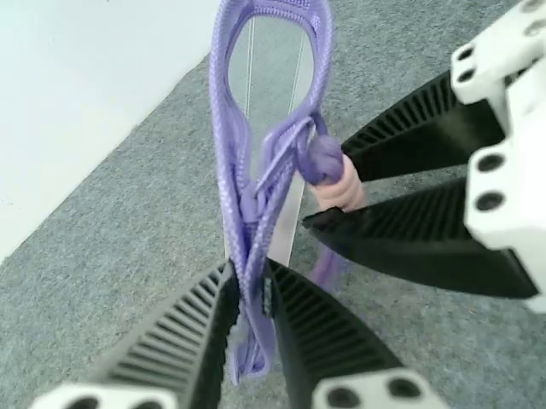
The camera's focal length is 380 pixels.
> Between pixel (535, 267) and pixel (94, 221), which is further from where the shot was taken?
Pixel (94, 221).
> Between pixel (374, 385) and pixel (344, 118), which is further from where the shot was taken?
Pixel (344, 118).
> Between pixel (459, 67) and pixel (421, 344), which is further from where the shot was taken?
Pixel (421, 344).
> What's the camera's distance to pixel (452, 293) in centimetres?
25.0 cm.
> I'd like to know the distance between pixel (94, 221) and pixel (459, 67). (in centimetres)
39.6 cm.
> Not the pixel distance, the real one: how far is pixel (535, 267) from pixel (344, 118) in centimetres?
31.5 cm.
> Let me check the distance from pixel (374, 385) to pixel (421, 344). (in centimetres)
19.1 cm.
